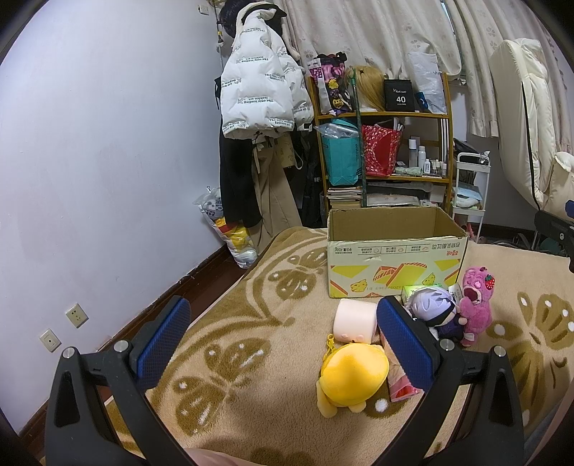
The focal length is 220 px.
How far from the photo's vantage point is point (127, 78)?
65.0 centimetres

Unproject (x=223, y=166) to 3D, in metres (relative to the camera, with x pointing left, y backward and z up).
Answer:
(0.295, -1.024, 0.332)

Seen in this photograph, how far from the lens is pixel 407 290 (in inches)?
12.42

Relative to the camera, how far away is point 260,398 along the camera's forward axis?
0.23 meters

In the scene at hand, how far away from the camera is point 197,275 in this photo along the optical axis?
3.947ft

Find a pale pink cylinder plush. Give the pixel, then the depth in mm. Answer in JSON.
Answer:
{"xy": [354, 318], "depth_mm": 247}

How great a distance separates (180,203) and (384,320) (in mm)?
1155

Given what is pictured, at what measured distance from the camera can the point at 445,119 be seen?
735 mm

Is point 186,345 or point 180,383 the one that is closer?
point 180,383

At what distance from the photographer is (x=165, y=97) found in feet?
2.83

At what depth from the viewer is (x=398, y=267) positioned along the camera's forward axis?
317 mm

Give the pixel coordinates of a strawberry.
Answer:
(475, 305)

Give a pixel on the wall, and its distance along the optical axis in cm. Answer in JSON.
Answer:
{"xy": [107, 161], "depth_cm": 69.7}

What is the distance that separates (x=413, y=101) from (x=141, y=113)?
4.254ft

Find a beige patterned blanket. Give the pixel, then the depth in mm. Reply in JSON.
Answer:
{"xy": [250, 322], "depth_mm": 366}

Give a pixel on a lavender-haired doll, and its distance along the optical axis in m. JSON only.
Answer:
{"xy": [435, 310], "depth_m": 0.224}

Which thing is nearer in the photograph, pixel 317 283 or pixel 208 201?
pixel 317 283

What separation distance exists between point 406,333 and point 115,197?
1.07 m

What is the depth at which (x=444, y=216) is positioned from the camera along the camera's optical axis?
35.7cm

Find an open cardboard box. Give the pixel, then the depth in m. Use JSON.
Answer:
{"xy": [394, 258], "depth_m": 0.311}

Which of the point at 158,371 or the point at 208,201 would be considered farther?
the point at 208,201

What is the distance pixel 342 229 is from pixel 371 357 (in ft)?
0.94

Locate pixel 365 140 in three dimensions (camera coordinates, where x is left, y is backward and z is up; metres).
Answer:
(-0.395, -0.958, 0.453)
